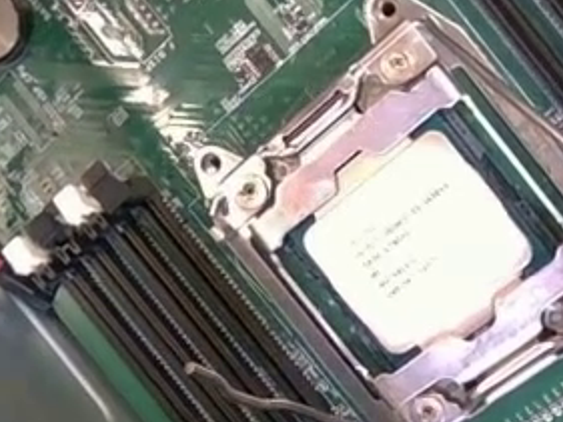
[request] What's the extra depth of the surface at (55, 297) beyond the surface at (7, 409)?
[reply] 3.3 cm
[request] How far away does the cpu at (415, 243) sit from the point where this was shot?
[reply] 18.4 cm
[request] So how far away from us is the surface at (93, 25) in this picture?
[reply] 20.8 cm
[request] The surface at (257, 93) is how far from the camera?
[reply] 19.9 cm
